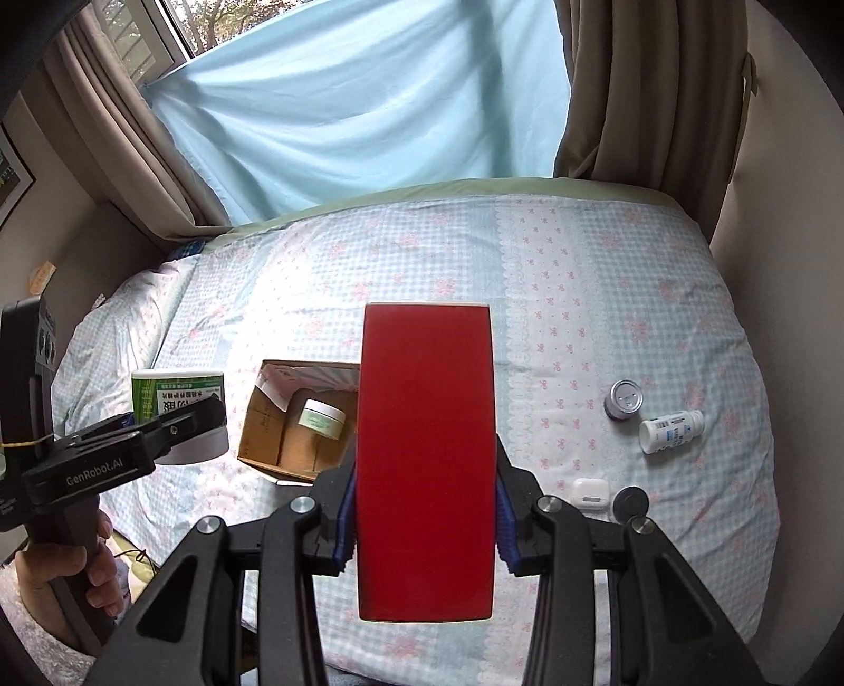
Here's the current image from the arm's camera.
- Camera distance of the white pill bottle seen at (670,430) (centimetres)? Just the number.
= 33.3
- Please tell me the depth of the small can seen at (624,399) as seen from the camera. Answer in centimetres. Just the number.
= 37.8
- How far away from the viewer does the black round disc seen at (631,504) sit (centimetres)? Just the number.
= 31.5
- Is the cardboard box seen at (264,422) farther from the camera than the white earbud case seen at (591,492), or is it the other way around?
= cardboard box
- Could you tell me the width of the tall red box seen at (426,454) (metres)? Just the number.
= 0.040
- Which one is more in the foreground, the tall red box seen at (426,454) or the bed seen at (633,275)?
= tall red box
